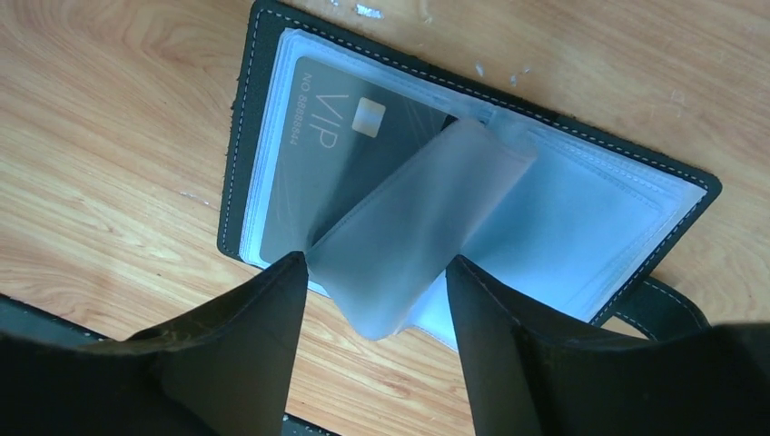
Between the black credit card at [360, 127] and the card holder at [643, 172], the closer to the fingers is the black credit card.
